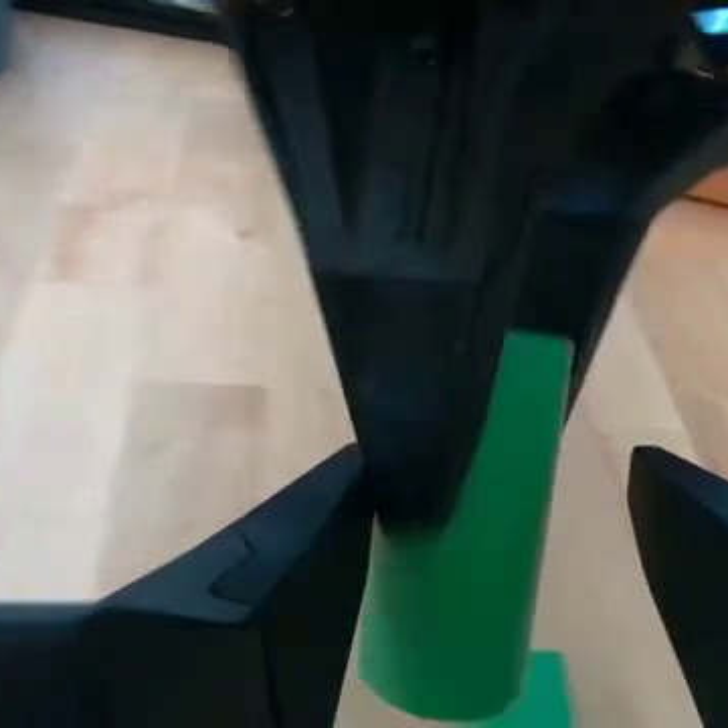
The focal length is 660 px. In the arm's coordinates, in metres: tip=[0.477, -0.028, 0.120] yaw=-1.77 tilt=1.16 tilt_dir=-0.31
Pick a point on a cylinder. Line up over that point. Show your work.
Cylinder: at (470, 557)
Spot straight below the gripper: (382, 718)
Offset right in the image ~ -0.006 m (as if seen from straight overhead; perspective puts the point's pixel right of the landing spot)
Offset up in the image ~ -0.015 m (as if seen from straight overhead; perspective puts the point's pixel above the landing spot)
Image right, in the arm's axes = (cos(yaw), sin(yaw)) = (cos(-1.77), sin(-1.77)) = (-0.198, -0.980)
Image up, in the arm's axes = (-sin(yaw), cos(yaw)) = (0.980, -0.198)
Move = offset right * image right + offset up * image up = -0.006 * (-0.198, -0.980) + (-0.015) * (0.980, -0.198) = (-0.014, 0.009) m
Goal = tip + move = (0.477, -0.028) + (-0.014, 0.009) = (0.463, -0.019) m
Length of the move = sqrt((-0.014)**2 + 0.009**2) = 0.017 m
Lined up to begin with (within 0.02 m)? 0.017 < 0.02, so yes
